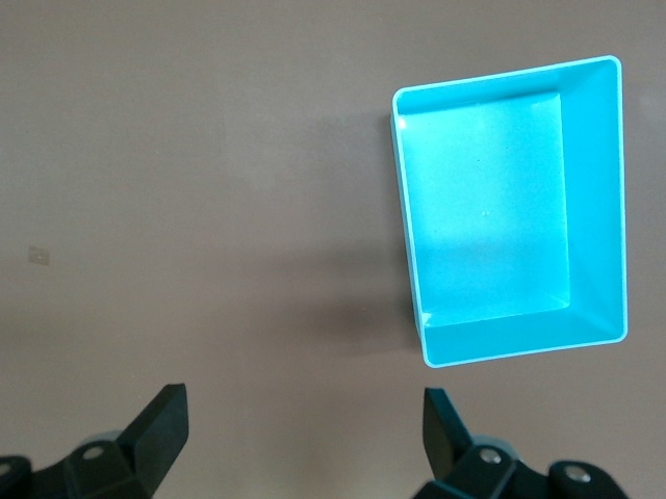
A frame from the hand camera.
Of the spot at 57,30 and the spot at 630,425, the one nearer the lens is the spot at 57,30.
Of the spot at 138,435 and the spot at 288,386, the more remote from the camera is the spot at 288,386.
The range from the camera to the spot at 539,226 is 0.546 metres.
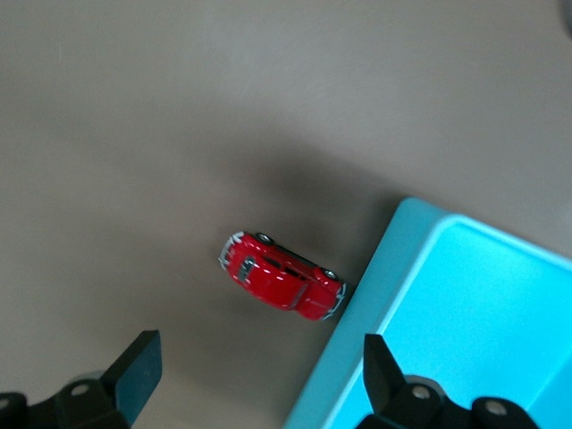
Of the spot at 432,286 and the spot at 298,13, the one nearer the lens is the spot at 298,13.
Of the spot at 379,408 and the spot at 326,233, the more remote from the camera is the spot at 326,233.
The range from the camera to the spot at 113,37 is 0.279 metres.
